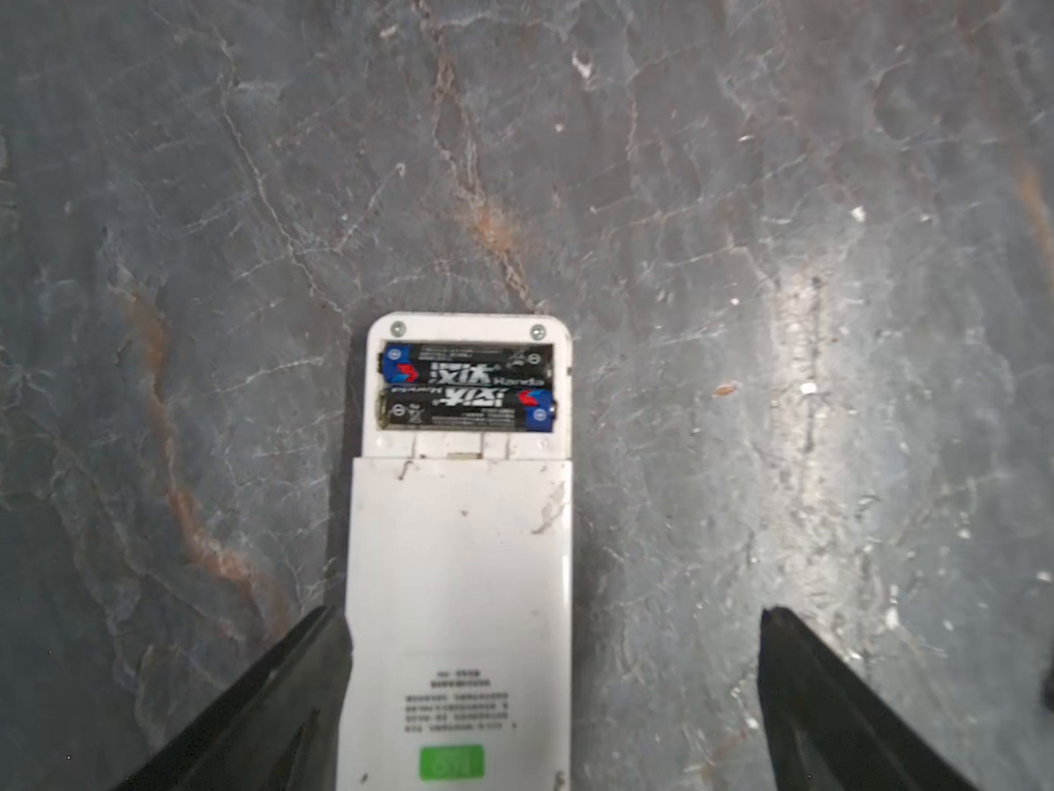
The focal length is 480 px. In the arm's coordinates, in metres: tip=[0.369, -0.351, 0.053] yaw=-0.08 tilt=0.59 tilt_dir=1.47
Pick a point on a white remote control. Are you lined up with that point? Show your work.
White remote control: at (459, 580)
Going straight down, the gripper lands at: (542, 599)
Gap right in the picture ≈ -0.020 m
Gap up in the picture ≈ 0.004 m
Picture right, in the arm's axes = (cos(yaw), sin(yaw)) = (cos(-0.08), sin(-0.08)) = (0.997, -0.080)
Picture up, in the arm's axes = (-sin(yaw), cos(yaw)) = (0.080, 0.997)
Move = gap right × picture right + gap up × picture up = -0.020 × (0.997, -0.080) + 0.004 × (0.080, 0.997) = (-0.020, 0.006) m
Target = tip + move = (0.369, -0.351) + (-0.020, 0.006) = (0.349, -0.345) m
Length of the move = √((-0.020)² + 0.006²) = 0.021 m
Lined up (within 0.02 m)? 0.021 ≥ 0.02, so no
